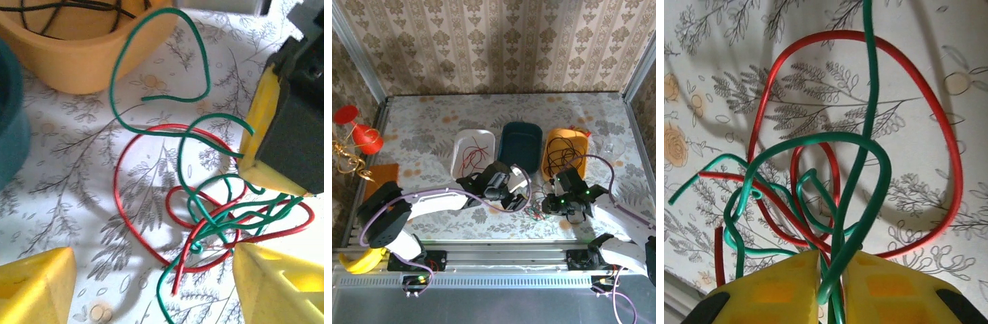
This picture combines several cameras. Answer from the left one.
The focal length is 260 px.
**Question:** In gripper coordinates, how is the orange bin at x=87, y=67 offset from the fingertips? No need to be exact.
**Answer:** Looks like 4 centimeters left, 5 centimeters up and 11 centimeters forward.

